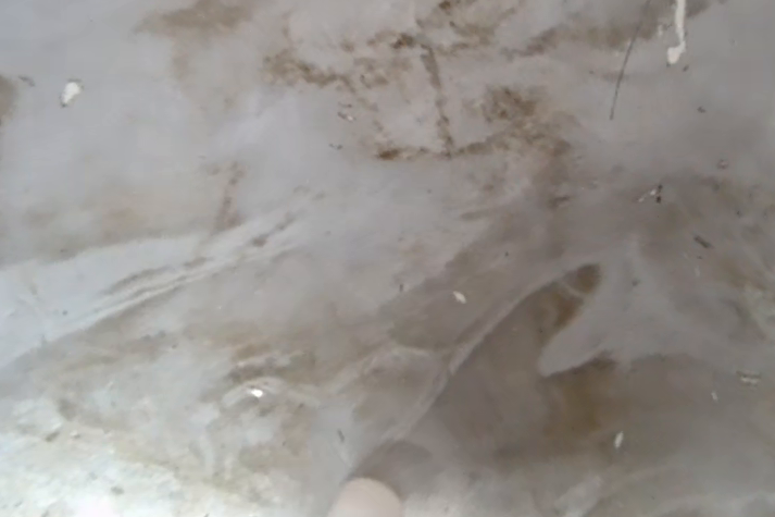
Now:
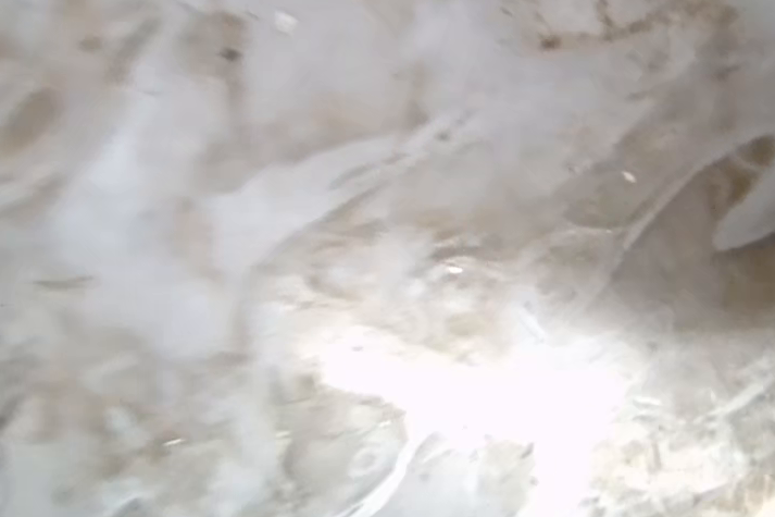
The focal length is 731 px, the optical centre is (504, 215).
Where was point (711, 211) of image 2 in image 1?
[537, 335]
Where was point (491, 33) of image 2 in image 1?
[325, 136]
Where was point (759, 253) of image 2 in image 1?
[580, 378]
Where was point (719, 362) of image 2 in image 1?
[537, 491]
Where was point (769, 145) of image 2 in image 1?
[593, 273]
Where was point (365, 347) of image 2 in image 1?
[129, 488]
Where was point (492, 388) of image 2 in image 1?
out of view
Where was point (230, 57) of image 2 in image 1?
out of view
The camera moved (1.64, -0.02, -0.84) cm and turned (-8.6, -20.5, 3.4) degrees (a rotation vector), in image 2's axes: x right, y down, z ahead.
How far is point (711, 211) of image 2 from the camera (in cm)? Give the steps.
Same point in image 1: (537, 335)
Lens distortion: small
Corrected for the turn = (537, 335) rotated by (8.6, 20.5, -3.4) degrees = (818, 218)
Disparity in x = 818 - 711 = 107 px
Pixels from centre = 818 - 504 = 314 px
Depth = (focal length * move right - pixels from centre * move ahead) / disparity = (731 * 1.64 - 314 * (-0.84)) / 107 = (1198.84 - (-263.76)) / 107 = 1462.6 / 107 = 13.7 cm
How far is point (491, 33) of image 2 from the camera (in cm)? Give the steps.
Same point in image 1: (325, 136)
Lens distortion: small, but non-square pixels can throw off triangulation
Depth by eye ≈ 14.1 cm
